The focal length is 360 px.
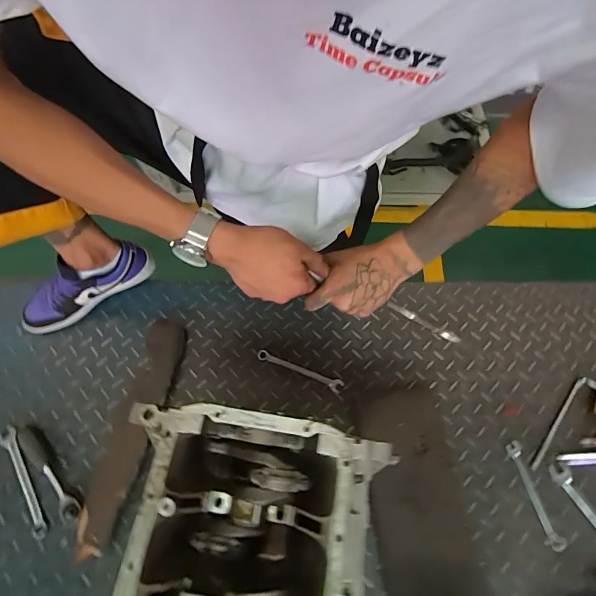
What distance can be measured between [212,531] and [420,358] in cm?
45.4

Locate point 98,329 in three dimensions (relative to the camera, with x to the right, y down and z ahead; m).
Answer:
(-0.402, 0.056, 0.758)

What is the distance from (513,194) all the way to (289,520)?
0.45 m

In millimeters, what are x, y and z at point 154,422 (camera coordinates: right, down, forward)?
(-161, 136, 433)

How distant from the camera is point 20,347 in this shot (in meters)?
0.76

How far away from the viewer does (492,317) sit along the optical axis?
0.73m

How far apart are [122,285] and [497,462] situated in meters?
0.77

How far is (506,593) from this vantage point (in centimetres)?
59.8

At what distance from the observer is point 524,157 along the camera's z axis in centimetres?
33.5

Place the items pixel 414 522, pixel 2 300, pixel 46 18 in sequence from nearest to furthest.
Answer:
pixel 46 18
pixel 414 522
pixel 2 300

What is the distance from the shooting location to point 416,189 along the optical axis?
5.188 ft

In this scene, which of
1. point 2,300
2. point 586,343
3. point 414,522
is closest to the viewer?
point 414,522

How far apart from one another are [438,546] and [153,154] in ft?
2.30

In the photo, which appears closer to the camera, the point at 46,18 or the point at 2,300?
the point at 46,18

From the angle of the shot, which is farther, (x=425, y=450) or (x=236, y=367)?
(x=236, y=367)

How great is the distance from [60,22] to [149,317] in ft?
1.91

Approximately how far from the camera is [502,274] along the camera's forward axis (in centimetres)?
112.2

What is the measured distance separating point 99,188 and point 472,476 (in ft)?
2.33

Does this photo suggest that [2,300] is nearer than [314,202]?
No

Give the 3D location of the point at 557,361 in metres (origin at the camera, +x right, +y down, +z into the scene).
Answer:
(0.512, 0.118, 0.703)

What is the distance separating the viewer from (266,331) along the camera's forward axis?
74.0cm

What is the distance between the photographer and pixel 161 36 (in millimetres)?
238

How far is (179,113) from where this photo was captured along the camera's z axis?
306mm
